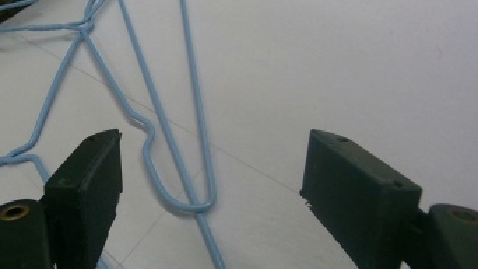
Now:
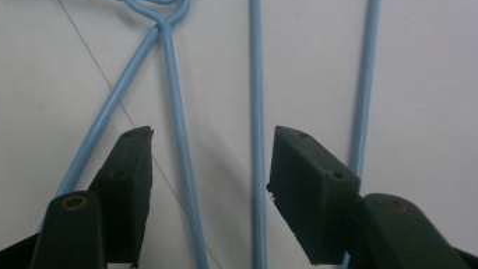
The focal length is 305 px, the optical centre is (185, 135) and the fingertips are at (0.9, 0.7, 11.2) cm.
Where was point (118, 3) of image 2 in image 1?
[60, 32]
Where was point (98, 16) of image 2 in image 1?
[53, 40]
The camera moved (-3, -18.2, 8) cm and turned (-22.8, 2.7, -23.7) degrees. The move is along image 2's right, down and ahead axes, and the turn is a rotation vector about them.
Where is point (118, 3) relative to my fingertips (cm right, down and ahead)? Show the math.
Same point in image 1: (60, 32)
Lens distortion: small
With the camera's turn undone = (60, 32) rotated by (22.8, -2.7, 23.7) degrees = (101, -202)
Disparity in y = -202 - 3 = -205 px
Pixels from centre = -202 - 135 = -337 px
Depth = (focal length * move down - pixels from centre * move ahead) / disparity = (305 * (-18.2) - (-337) * 8) / (-205) = (-5551 - (-2696)) / (-205) = -2855 / (-205) = 13.9 cm
Right of the camera = (x - centre x) * depth / focal length = (118 - 185) * 13.9 / 305 = -3.1 cm
Down from the camera = (y - centre y) * depth / focal length = (3 - 135) * 13.9 / 305 = -6.0 cm
From the fingertips = (right, down, depth) - fingertips = (-3.1, -6.0, 13.9) - (0.9, 0.7, 11.2) = (-4.0, -6.7, 2.7) cm
Between the fingers? no
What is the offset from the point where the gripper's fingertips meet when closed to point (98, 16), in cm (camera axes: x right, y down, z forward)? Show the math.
Same point in image 1: (53, 40)
Lens distortion: small
With the camera's turn undone = (53, 40) rotated by (22.8, -2.7, 23.7) degrees = (89, -194)
Disparity in y = -194 - 16 = -210 px
Pixels from centre = -194 - 135 = -329 px
Depth = (focal length * move down - pixels from centre * move ahead) / disparity = (305 * (-18.2) - (-329) * 8) / (-210) = (-5551 - (-2632)) / (-210) = -2919 / (-210) = 13.9 cm
Right of the camera = (x - centre x) * depth / focal length = (98 - 185) * 13.9 / 305 = -4.0 cm
Down from the camera = (y - centre y) * depth / focal length = (16 - 135) * 13.9 / 305 = -5.4 cm
From the fingertips = (right, down, depth) - fingertips = (-4.0, -5.4, 13.9) - (0.9, 0.7, 11.2) = (-4.9, -6.1, 2.7) cm
Between the fingers? no
